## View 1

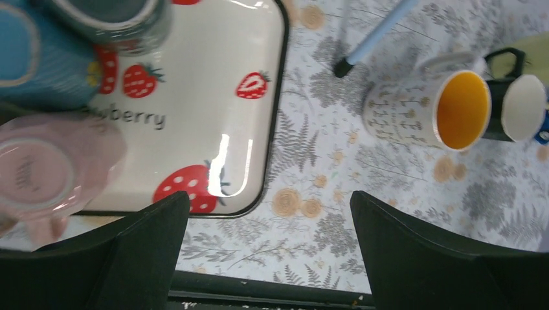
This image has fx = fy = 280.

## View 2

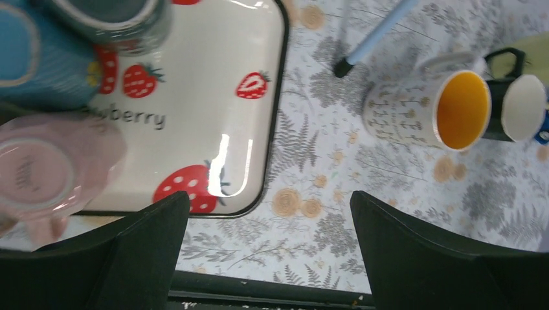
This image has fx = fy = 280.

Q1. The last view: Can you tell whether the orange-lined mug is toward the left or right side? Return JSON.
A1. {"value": "right"}

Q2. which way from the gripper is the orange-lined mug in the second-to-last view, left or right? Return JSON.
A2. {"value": "right"}

